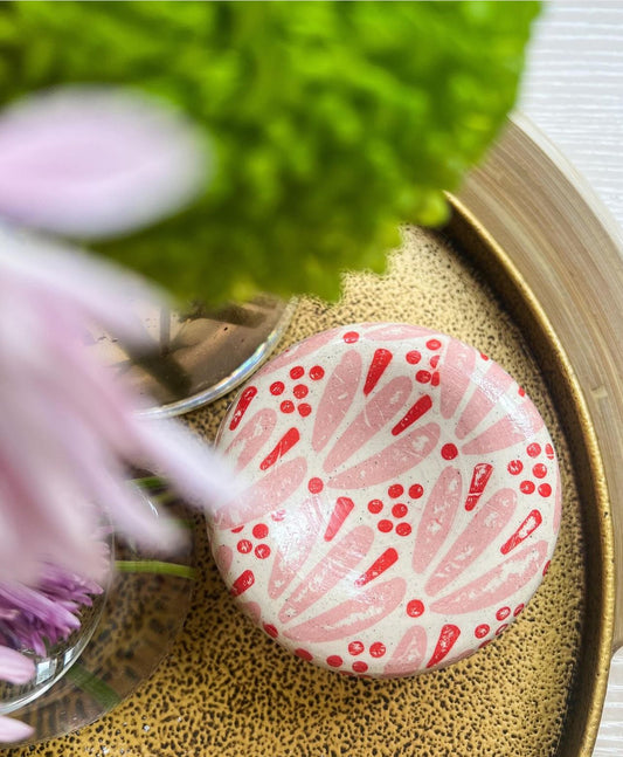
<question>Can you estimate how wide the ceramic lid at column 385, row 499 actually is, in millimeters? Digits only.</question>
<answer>83</answer>
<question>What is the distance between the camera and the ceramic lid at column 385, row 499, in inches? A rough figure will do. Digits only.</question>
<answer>12</answer>
